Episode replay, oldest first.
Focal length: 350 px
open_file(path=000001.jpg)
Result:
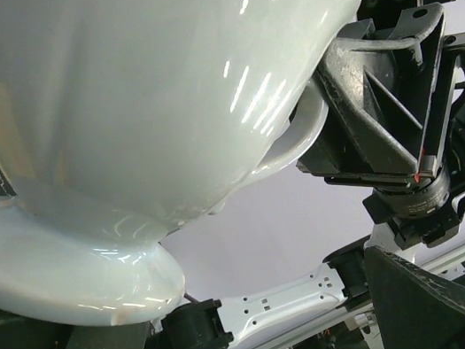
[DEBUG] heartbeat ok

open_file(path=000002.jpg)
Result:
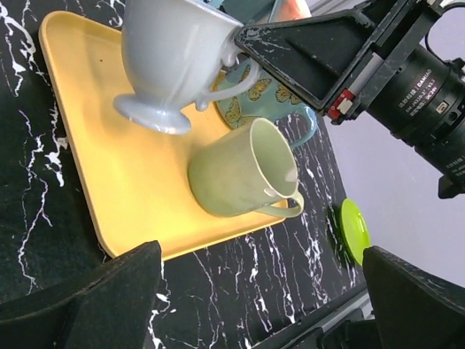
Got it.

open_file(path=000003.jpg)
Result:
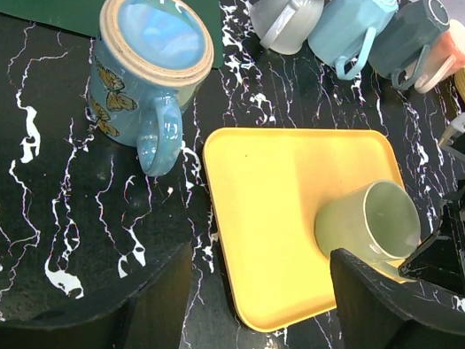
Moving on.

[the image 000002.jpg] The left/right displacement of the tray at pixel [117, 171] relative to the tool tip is 128 millimeters to the left.
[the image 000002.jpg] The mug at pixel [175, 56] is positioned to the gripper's left.
